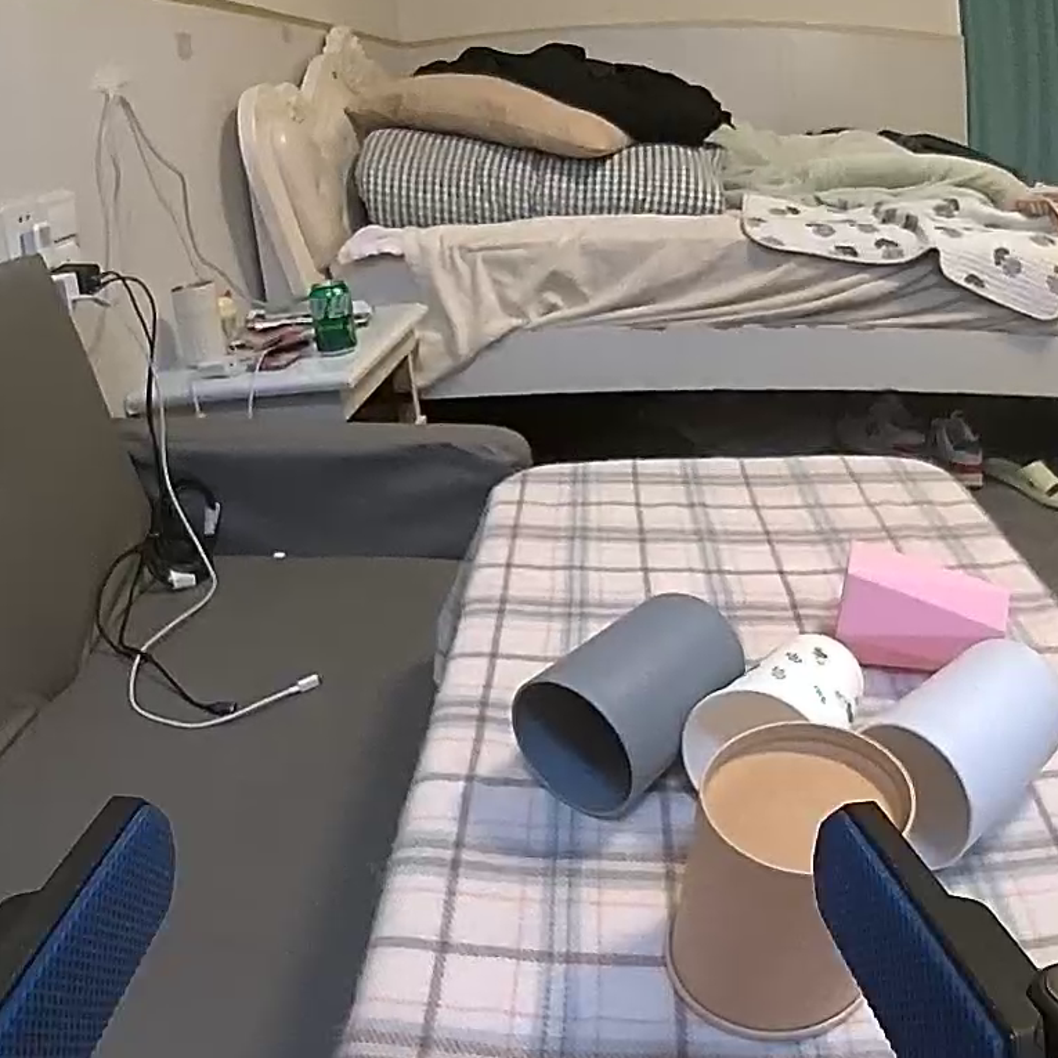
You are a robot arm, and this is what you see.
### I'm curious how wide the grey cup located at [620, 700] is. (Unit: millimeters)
I'd put it at 64 millimeters.

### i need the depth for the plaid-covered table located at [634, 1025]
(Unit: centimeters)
Somewhere near 27.8 centimeters.

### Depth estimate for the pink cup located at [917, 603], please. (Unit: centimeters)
Maybe 41.2 centimeters.

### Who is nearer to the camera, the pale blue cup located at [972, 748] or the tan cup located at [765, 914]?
I'd say the tan cup.

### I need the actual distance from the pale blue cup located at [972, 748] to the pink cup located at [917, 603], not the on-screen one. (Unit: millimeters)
About 134 millimeters, straight-line.

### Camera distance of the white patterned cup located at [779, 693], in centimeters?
Somewhere near 33.4 centimeters.

